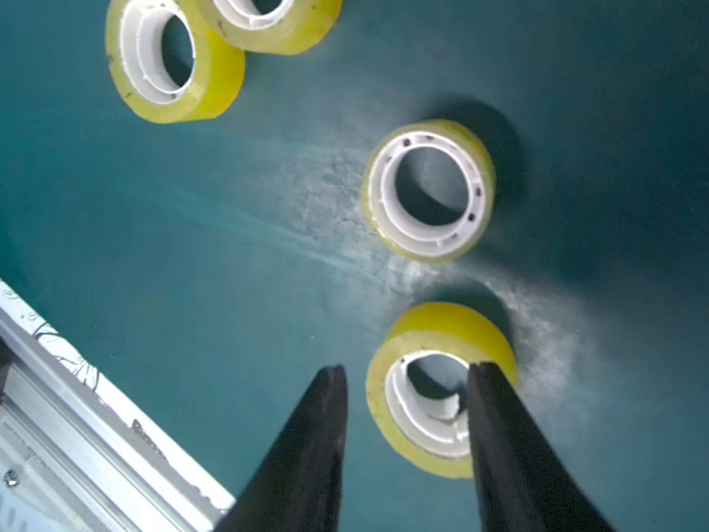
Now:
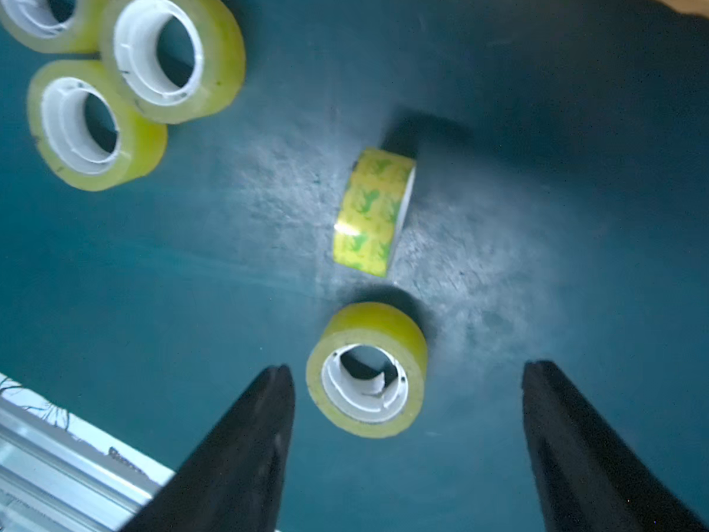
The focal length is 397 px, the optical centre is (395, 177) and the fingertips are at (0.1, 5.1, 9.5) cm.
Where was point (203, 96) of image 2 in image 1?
[294, 21]
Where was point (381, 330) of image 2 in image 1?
[464, 339]
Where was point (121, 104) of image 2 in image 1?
[203, 27]
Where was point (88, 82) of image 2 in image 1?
out of view
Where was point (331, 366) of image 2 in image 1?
[397, 374]
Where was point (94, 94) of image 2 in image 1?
[175, 14]
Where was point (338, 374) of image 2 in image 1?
[403, 386]
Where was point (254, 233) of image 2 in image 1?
[324, 199]
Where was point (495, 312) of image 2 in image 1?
[612, 343]
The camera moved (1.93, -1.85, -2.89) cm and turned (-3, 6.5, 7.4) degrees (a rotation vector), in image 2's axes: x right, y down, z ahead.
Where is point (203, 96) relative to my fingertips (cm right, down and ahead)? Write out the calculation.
In image 1: (294, 21)
Lens distortion: small
With the camera's turn undone = (294, 21) rotated by (3, -6.5, -7.4) degrees = (219, 8)
Shift in y = 8 - 96 = -88 px
Pixels from centre = 8 - 177 = -169 px
Depth = (focal length × move down - pixels from centre × move ahead) / shift = (397 × (-1.85) - (-169) × (-2.89)) / (-88) = (-734.45 - 488.41) / (-88) = -1222.86 / (-88) = 13.9 cm
Right of the camera = (x - centre x) × depth / focal length = (203 - 395) × 13.9 / 397 = -6.7 cm
Down from the camera = (y - centre y) × depth / focal length = (96 - 177) × 13.9 / 397 = -2.8 cm
From the fingertips = (right, down, depth) - fingertips = (-6.7, -2.8, 13.9) - (0.1, 5.1, 9.5) = (-6.8, -7.9, 4.4) cm
Between the fingers? no
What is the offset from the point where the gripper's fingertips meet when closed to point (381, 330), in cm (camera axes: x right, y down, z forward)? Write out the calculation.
In image 1: (464, 339)
Lens distortion: small
With the camera's turn undone = (464, 339) rotated by (3, -6.5, -7.4) degrees = (436, 306)
Shift in x = 436 - 381 = 55 px
Pixels from centre = 436 - 395 = 41 px
Depth = (focal length × move right - pixels from centre × move ahead) / shift = (397 × 1.93 - 41 × (-2.89)) / 55 = (766.21 - (-118.49)) / 55 = 884.7 / 55 = 16.1 cm
Right of the camera ≈ -0.6 cm
Down from the camera ≈ 5.8 cm
From the fingertips = (right, down, depth) - fingertips = (-0.6, 5.8, 16.1) - (0.1, 5.1, 9.5) = (-0.7, 0.7, 6.6) cm
Between the fingers? no
